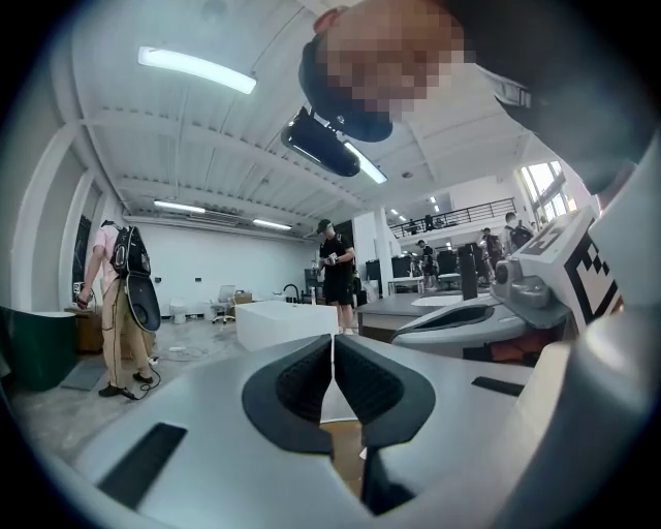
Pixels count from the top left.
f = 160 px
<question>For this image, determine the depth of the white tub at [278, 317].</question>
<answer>Approx. 1.426 meters.</answer>
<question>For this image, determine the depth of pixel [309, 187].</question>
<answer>Approx. 3.470 meters.</answer>
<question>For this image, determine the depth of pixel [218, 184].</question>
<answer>Approx. 2.801 meters.</answer>
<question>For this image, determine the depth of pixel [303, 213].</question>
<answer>Approx. 4.867 meters.</answer>
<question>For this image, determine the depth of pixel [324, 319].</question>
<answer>Approx. 1.677 meters.</answer>
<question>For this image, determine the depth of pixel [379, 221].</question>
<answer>Approx. 4.008 meters.</answer>
